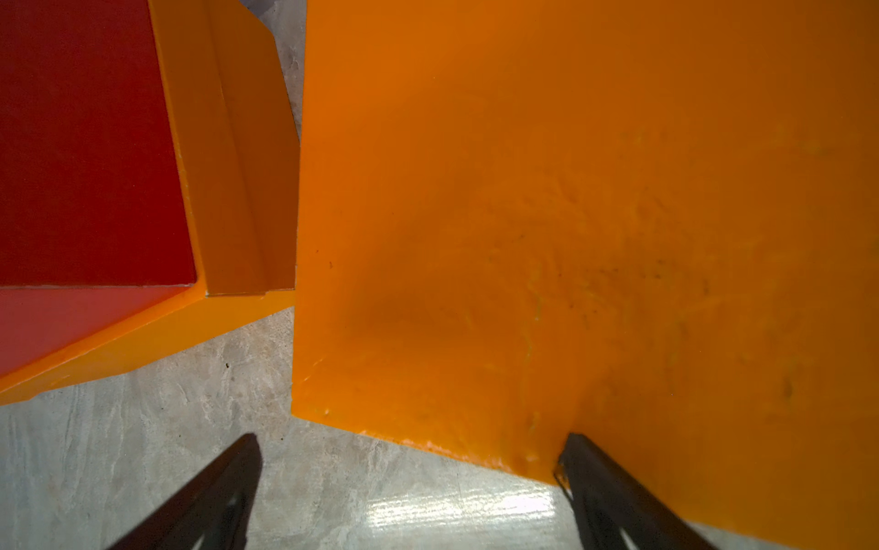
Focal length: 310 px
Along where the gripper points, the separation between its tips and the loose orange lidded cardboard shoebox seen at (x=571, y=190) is 4 cm.
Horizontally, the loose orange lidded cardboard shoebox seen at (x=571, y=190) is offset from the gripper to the right.
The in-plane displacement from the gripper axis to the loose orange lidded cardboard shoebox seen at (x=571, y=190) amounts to 5 cm right and 7 cm up.
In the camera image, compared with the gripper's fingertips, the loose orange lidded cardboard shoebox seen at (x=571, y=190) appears higher.
